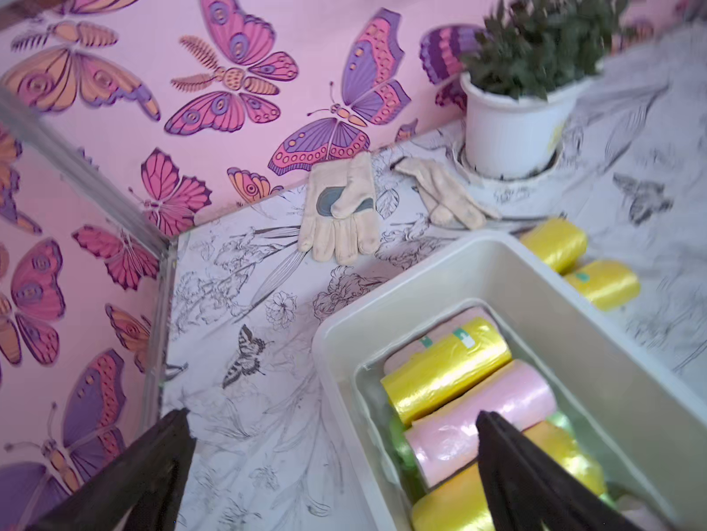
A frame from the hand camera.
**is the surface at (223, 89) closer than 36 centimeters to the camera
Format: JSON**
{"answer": false}

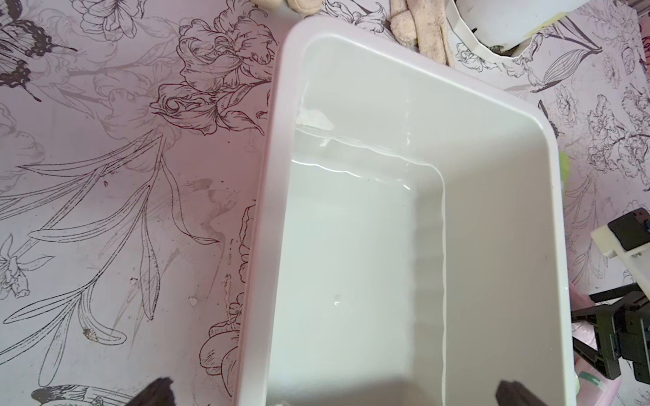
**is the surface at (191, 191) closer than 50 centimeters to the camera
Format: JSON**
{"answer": true}

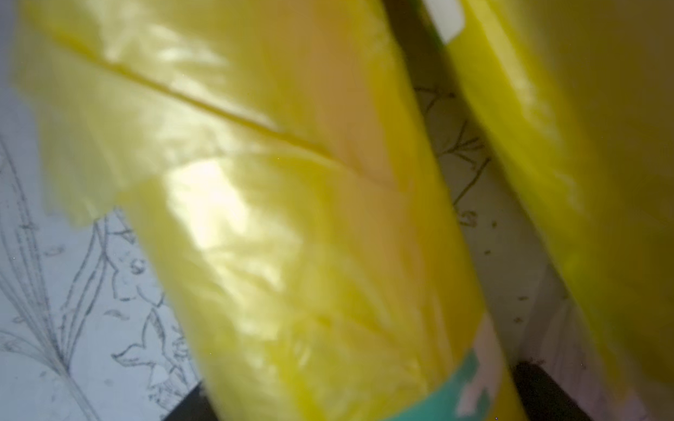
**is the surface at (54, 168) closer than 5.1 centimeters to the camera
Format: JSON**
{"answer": false}

